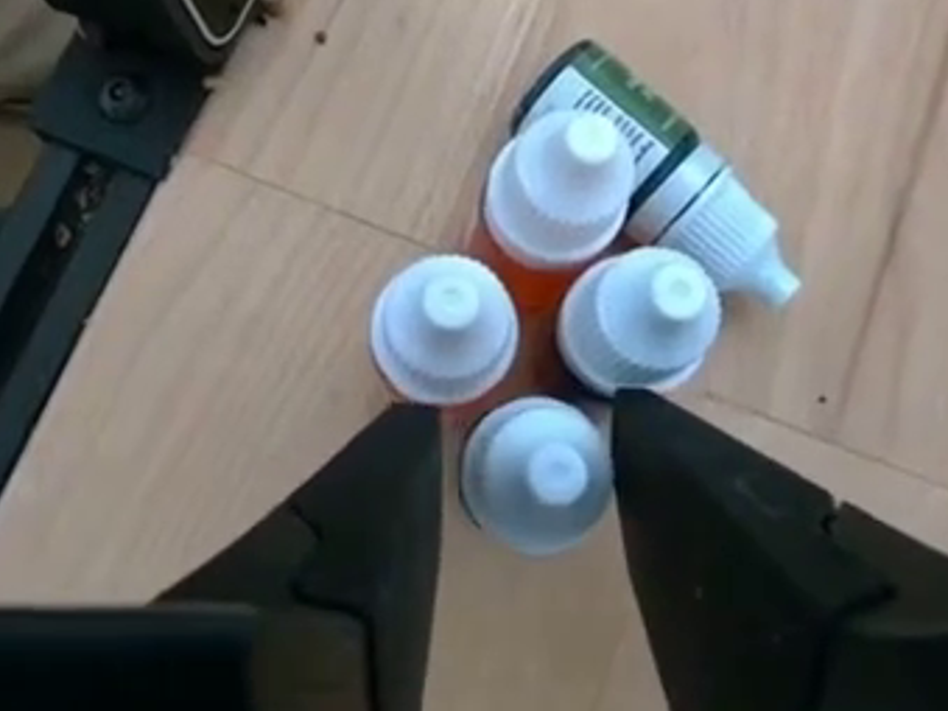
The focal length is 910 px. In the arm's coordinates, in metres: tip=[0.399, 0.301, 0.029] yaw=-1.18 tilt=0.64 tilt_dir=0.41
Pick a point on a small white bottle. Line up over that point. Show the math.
Small white bottle: pixel (538, 454)
Going straight down, the gripper lands at: (529, 421)
Offset right in the image ~ 0.000 m
Offset up in the image ~ -0.004 m
Image right, in the arm's axes = (cos(yaw), sin(yaw)) = (cos(-1.18), sin(-1.18)) = (0.381, -0.925)
Image up, in the arm's axes = (-sin(yaw), cos(yaw)) = (0.925, 0.381)
Move = offset right * image right + offset up * image up = 0.000 * (0.381, -0.925) + (-0.004) * (0.925, 0.381) = (-0.004, -0.002) m
Goal = tip + move = (0.399, 0.301) + (-0.004, -0.002) = (0.395, 0.299) m
Distance to move = sqrt((-0.004)**2 + (-0.002)**2) = 0.004 m
Lined up before moving (within 0.02 m)? 0.004 < 0.02, so yes
